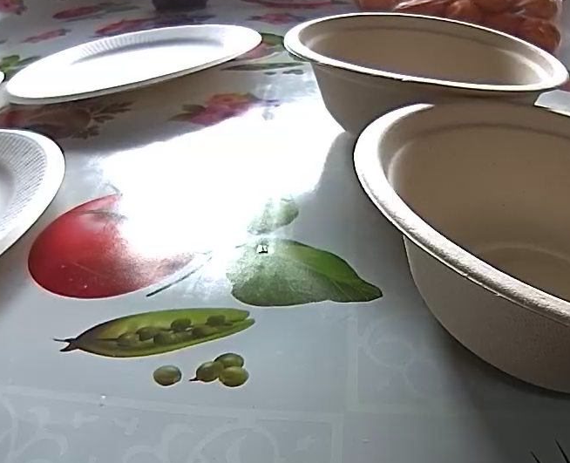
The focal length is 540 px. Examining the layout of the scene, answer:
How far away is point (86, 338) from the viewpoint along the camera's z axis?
0.498 ft

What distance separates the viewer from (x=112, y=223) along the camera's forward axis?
0.20m

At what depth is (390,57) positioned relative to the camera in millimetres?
285

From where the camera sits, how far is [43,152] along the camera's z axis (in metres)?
0.23

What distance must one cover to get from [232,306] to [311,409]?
4.5 centimetres

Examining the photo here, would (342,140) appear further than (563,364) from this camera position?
Yes

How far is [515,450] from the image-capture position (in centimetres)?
11.7

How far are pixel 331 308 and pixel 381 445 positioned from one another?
5.0 cm

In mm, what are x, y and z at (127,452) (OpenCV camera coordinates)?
(-39, 53, 119)

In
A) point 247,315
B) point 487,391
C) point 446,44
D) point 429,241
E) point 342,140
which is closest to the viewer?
point 429,241

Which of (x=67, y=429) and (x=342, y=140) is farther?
(x=342, y=140)

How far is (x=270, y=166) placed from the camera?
0.24 meters

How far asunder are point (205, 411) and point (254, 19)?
44.0 cm

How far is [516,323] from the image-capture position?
10.9cm

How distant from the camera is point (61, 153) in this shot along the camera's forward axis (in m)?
0.26

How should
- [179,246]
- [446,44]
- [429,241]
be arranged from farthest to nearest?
[446,44], [179,246], [429,241]

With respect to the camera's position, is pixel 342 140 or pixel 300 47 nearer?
pixel 300 47

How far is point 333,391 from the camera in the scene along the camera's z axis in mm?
135

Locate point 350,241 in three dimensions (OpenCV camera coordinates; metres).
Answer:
(0.023, 0.004, 0.190)

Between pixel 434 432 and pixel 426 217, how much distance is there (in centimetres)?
7.1

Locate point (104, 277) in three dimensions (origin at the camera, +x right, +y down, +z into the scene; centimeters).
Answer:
(-6.2, 1.4, 17.5)

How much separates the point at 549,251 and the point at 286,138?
135 millimetres

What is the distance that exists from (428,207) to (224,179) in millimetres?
94
